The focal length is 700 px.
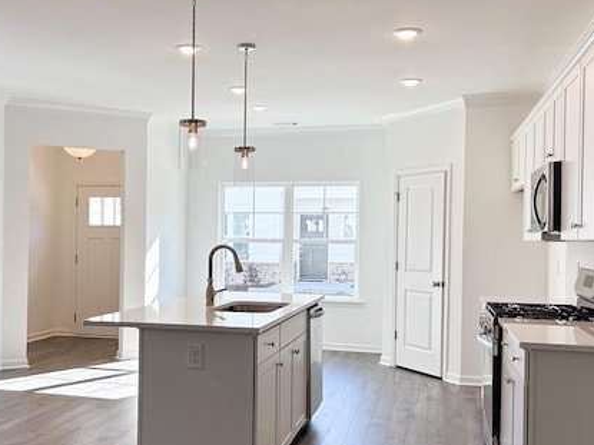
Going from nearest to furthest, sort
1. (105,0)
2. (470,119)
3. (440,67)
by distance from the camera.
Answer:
(105,0)
(440,67)
(470,119)

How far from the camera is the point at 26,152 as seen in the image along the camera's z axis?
6.54 meters

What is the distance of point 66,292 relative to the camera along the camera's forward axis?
28.1ft

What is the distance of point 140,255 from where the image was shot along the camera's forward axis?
23.4 ft

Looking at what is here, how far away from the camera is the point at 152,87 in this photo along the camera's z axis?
590cm

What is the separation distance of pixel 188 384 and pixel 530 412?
1.51m

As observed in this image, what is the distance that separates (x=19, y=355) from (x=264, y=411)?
4.00m

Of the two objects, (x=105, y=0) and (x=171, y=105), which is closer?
(x=105, y=0)

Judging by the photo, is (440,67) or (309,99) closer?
(440,67)

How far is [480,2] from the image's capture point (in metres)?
3.75

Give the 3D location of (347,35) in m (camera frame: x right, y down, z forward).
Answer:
(0.30, -1.13, 4.33)

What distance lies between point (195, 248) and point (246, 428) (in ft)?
17.5

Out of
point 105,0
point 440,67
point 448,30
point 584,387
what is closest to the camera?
point 584,387

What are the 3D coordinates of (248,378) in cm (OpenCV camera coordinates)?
(-23, 73, 325)

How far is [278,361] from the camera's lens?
149 inches

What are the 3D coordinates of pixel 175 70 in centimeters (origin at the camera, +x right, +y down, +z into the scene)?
(-92, -114, 526)

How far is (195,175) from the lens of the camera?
8475mm

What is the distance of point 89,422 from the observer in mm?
4634

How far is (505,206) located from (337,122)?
2241 mm

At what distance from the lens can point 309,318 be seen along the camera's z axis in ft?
15.2

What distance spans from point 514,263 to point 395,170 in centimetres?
159

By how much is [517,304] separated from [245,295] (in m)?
1.77

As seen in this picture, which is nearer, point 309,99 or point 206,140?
point 309,99
